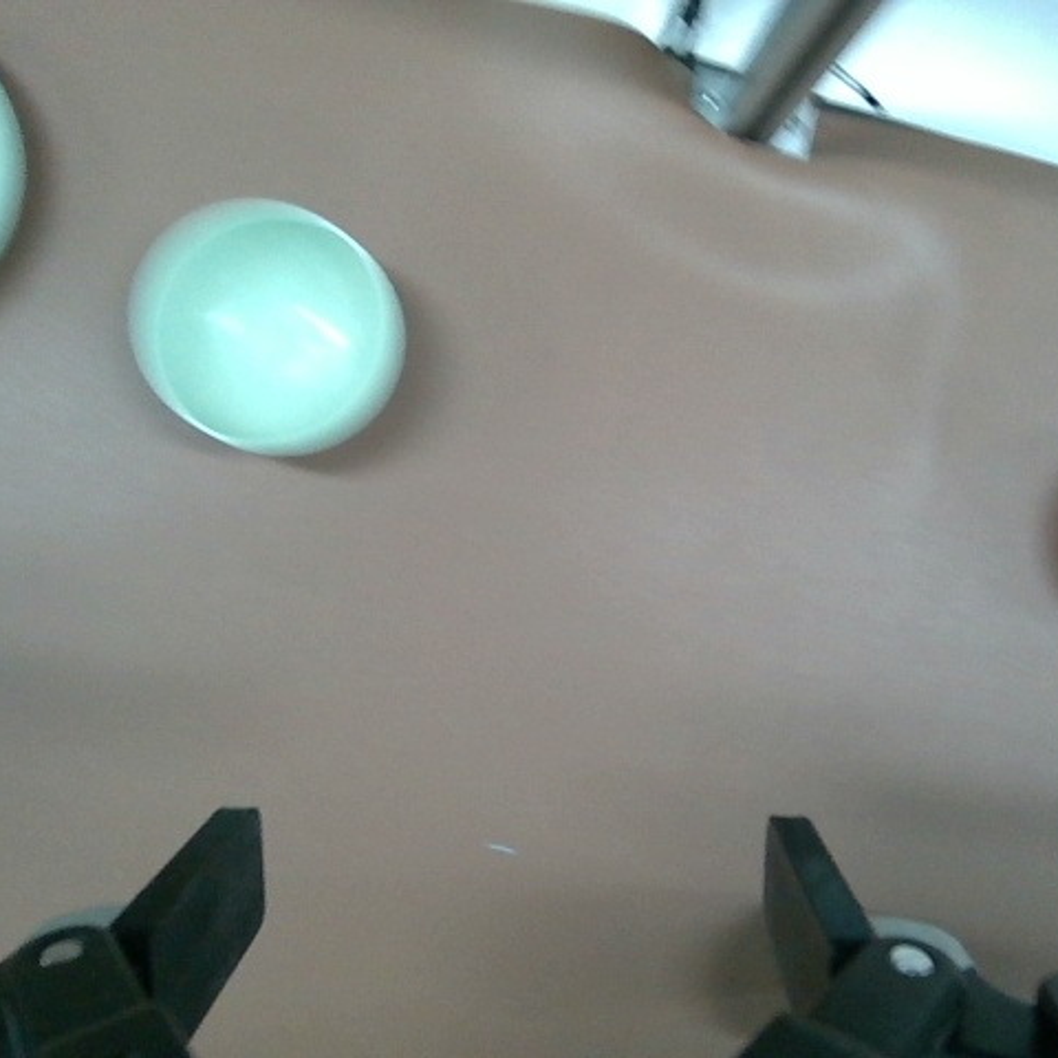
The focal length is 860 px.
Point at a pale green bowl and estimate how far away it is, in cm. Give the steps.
Pixel: (265, 318)
Endpoints: (204, 432), (329, 224)
Size in the image = sqrt((329 - 204)^2 + (432 - 224)^2) = 243 px
Actual size: about 13.5 cm
Distance = focal length * actual size / size in the image = 860 * 13.5 / 243 = 47.8 cm
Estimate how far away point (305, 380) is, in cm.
50.8
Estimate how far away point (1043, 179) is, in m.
0.594
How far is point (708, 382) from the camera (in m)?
0.557
